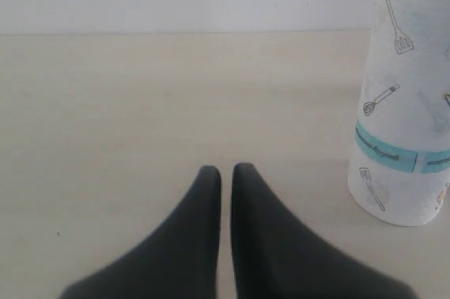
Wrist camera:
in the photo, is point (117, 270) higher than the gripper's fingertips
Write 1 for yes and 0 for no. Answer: 0
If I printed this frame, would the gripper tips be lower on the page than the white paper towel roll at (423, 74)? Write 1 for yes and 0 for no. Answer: 1
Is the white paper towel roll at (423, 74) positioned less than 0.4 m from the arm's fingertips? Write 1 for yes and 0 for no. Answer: 1
